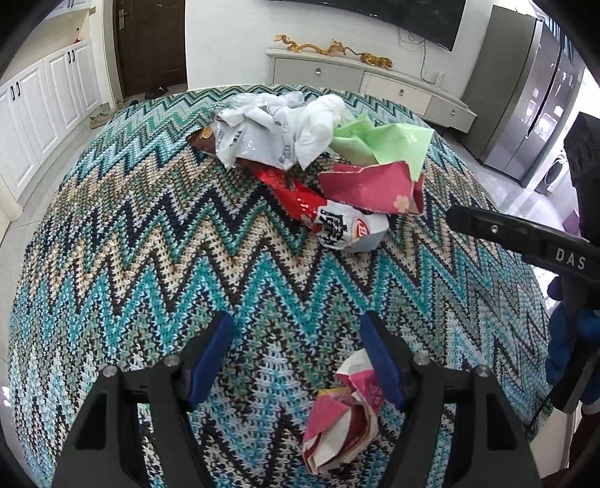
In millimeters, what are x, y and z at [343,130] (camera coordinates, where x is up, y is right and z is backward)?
(82, 31, -136)

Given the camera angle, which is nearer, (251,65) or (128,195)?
(128,195)

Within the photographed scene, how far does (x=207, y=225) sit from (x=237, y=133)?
0.069 meters

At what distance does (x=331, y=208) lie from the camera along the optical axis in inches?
5.56

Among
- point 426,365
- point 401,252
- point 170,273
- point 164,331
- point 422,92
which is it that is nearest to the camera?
point 426,365

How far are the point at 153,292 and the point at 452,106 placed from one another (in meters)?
2.170

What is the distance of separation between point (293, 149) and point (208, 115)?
184 mm

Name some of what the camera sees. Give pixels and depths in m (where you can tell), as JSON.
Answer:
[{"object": "green paper bag", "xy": [386, 145], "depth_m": 0.133}, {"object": "red-and-white snack bag", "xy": [341, 222], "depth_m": 0.140}, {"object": "zigzag cloth", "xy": [150, 240], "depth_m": 0.142}, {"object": "fridge", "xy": [528, 94]}, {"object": "pink-red packet", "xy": [375, 188], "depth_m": 0.140}, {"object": "crumpled pink-and-white wrapper", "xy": [341, 416], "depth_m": 0.081}]

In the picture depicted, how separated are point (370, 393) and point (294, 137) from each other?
16.1 cm

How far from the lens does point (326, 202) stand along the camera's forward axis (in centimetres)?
14.1

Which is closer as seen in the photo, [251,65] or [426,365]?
[426,365]

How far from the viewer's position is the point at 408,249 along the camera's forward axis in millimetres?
163

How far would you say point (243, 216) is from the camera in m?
0.160

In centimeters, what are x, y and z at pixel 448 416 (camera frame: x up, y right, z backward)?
(-10.4, 9.7, -9.4)

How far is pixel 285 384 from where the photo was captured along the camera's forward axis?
10.5cm

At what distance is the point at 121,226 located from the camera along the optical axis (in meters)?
0.144

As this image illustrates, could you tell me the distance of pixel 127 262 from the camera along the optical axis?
0.423 ft

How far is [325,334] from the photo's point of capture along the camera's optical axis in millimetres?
122
